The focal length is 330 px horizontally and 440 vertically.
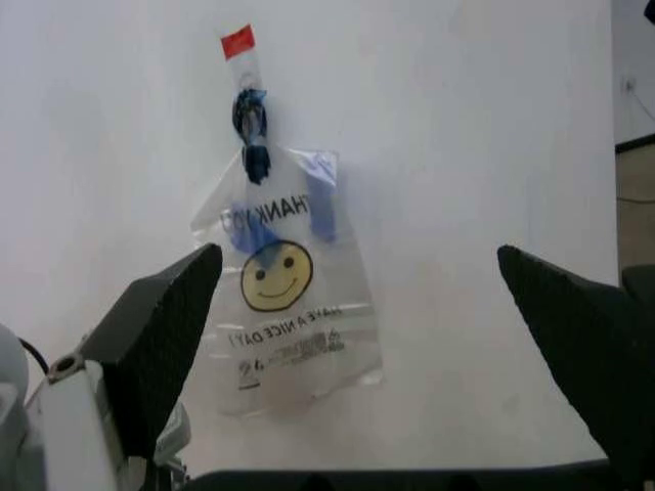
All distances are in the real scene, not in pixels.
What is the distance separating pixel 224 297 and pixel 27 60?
17.57 inches

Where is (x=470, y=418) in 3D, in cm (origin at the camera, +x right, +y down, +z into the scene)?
(25.9, 22.5, 58.1)

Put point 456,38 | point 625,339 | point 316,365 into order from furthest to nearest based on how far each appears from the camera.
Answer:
point 316,365, point 456,38, point 625,339

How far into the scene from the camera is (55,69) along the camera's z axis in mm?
551

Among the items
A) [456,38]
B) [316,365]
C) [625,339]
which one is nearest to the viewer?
[625,339]

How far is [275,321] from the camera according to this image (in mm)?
553

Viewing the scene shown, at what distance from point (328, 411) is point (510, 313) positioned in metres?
0.34

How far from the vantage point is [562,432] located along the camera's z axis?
566 mm

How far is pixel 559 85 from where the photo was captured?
0.47m

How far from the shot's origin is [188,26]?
1.684ft

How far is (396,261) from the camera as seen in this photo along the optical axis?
54.4 centimetres

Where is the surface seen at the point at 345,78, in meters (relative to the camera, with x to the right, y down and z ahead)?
(0.034, -0.194, 0.502)

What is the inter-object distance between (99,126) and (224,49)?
0.802 feet

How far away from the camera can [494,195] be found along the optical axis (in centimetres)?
50.7

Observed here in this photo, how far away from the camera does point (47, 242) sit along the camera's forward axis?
61.8cm

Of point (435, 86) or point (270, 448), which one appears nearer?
point (435, 86)

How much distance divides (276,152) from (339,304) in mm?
214

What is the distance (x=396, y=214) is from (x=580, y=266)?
11.49 inches

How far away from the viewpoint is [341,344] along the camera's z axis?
58.1 cm

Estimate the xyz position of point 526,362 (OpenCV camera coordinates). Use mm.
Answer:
(341, 143, 550)

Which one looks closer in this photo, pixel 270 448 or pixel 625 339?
pixel 625 339

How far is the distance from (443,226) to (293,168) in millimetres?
249
